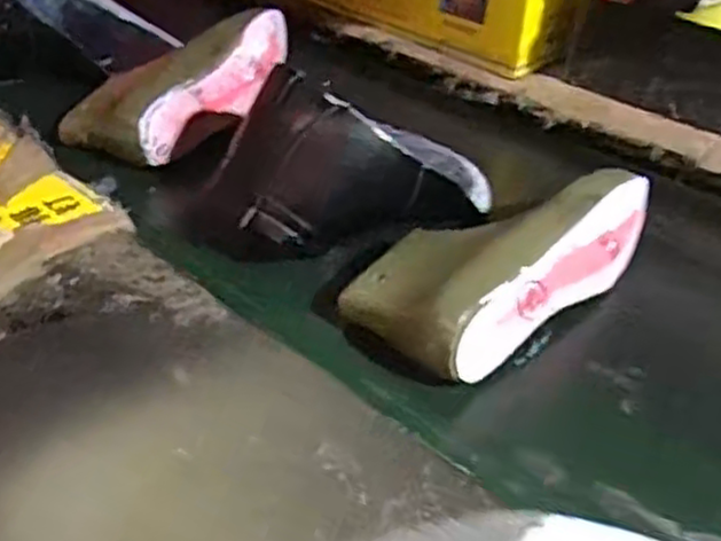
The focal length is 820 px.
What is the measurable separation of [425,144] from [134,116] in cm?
27.3

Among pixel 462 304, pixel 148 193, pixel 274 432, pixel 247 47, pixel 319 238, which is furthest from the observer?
pixel 247 47

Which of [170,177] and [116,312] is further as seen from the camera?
[170,177]

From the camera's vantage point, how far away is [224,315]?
1.812 ft

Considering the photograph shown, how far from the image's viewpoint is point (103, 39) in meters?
1.030

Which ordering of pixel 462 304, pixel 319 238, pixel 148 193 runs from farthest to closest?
1. pixel 148 193
2. pixel 319 238
3. pixel 462 304

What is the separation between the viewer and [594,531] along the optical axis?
0.776 ft

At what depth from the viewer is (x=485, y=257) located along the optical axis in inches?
21.96

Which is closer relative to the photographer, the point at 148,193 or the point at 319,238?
the point at 319,238

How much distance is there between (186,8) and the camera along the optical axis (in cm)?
112.8

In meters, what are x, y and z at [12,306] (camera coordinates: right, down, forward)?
(-0.231, 0.024, 0.535)

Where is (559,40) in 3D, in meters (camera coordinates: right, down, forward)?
(0.217, -0.250, 0.902)

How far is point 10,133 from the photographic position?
71.1 cm

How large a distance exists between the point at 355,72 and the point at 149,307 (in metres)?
0.541

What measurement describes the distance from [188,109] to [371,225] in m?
0.238

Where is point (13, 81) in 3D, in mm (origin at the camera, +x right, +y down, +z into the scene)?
(-354, -192, 822)

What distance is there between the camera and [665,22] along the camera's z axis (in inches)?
31.14

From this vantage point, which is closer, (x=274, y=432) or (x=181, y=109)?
(x=274, y=432)

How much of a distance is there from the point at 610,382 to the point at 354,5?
60.5cm

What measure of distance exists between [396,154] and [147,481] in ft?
0.970

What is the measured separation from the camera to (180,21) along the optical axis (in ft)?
3.709

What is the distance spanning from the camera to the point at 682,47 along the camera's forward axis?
795 mm

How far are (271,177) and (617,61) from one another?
0.425m
